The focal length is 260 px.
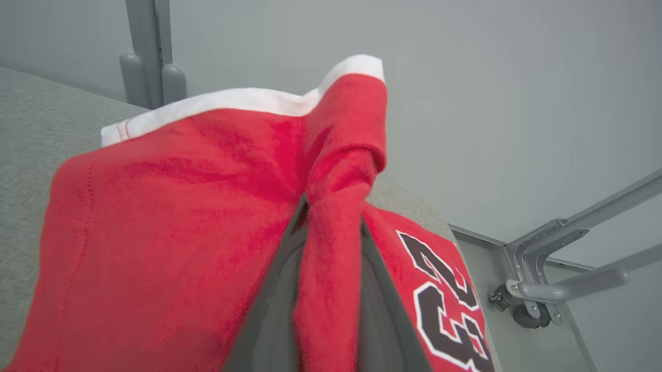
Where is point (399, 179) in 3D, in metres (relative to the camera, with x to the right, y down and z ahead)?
(0.175, -0.008, 0.631)

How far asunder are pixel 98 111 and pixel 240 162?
0.468ft

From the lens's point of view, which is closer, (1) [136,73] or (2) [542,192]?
(1) [136,73]

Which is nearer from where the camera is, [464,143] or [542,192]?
[464,143]

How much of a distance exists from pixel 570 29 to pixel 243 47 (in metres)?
0.525

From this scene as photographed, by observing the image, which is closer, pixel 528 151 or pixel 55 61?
pixel 55 61

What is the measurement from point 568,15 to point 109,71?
769mm

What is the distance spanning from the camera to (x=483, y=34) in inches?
15.56

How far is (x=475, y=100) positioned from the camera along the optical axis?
1.563 feet

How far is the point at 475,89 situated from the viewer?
18.17 inches

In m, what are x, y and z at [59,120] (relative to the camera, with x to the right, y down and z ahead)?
(-0.192, -0.044, 0.173)

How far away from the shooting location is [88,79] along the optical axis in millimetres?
453

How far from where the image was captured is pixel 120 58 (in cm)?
42.3

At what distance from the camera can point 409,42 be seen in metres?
0.408

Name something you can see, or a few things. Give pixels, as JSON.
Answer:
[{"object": "red garment", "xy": [170, 221]}]

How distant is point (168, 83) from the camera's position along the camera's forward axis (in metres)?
0.457

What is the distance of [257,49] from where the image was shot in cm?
42.6

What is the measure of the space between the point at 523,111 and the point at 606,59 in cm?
14.3
